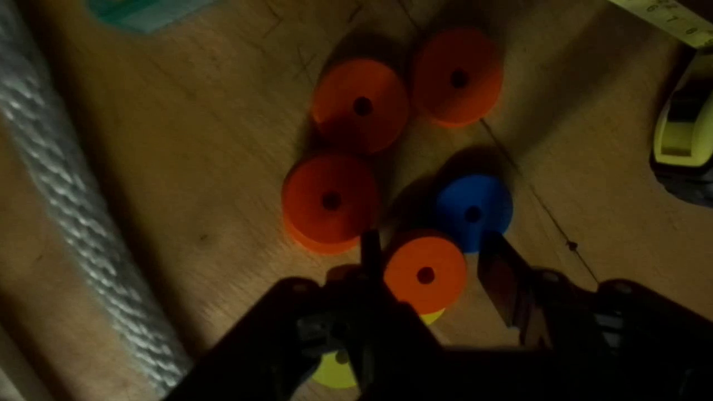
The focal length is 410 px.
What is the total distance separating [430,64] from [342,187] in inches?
2.21

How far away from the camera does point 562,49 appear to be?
16.7 centimetres

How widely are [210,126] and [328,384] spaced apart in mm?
124

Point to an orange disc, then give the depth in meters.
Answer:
(426, 292), 0.164 meters

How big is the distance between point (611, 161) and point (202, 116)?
6.95 inches

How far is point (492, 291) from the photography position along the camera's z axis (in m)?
0.159

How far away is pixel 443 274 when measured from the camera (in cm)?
16.2

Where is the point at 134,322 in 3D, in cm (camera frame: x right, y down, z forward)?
(-8.7, 4.7, 15.9)

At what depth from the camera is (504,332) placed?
205 millimetres

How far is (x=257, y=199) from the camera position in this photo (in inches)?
6.53

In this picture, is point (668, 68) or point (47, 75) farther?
point (668, 68)

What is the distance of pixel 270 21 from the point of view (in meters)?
0.149

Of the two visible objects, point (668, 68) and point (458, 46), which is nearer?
point (458, 46)

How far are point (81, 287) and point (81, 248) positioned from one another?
0.027 metres

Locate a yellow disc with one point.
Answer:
[432, 318]

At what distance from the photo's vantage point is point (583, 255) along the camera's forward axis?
19.8 cm

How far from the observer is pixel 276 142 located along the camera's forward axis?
0.161 metres

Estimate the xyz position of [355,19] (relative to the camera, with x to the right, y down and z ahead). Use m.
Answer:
(-0.001, -0.069, 0.153)
